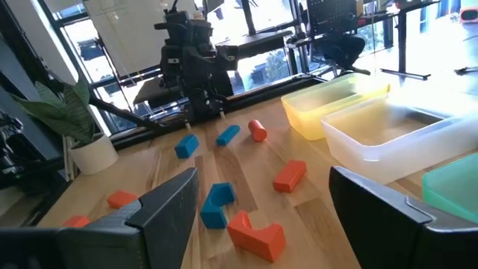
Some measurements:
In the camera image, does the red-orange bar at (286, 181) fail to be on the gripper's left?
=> yes
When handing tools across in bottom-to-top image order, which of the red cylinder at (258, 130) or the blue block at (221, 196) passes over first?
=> the blue block
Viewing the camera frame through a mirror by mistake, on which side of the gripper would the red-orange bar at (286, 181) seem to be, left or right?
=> left
